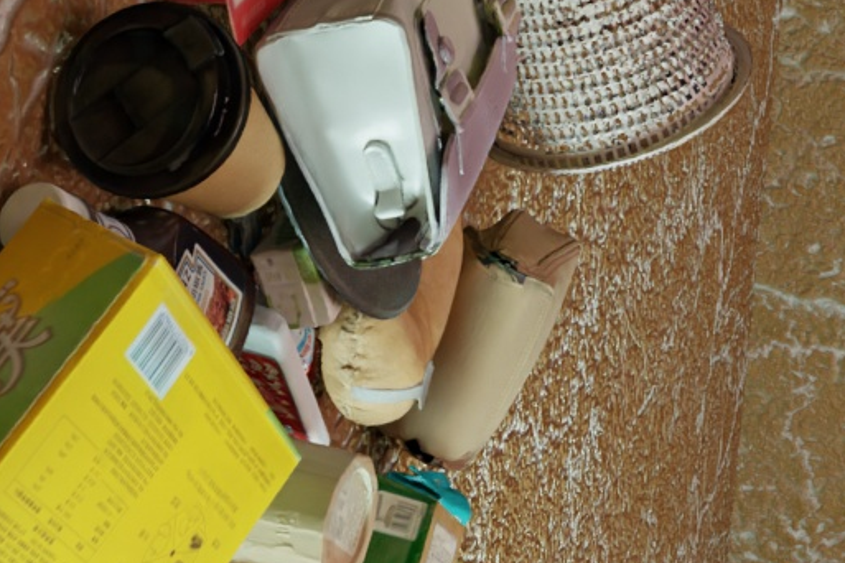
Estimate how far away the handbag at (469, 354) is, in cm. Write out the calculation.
Edge pixels: (532, 216), (435, 460)
Real span across the view ≈ 19.9 cm
Span in pixels = √((532 − 435)² + (460 − 216)²) = 263 px
Focal length ≈ 1510 px
Distance from the camera = focal length × real span ÷ span in pixels = 1510 × 19.9 ÷ 263 = 114.3 cm
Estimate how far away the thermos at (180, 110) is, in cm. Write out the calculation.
Edge pixels: (49, 126), (275, 128)
Real span across the view ≈ 10.9 cm
Span in pixels = √((275 − 49)² + (128 − 126)²) = 226 px
Distance from the camera = focal length × real span ÷ span in pixels = 1510 × 10.9 ÷ 226 = 72.8 cm
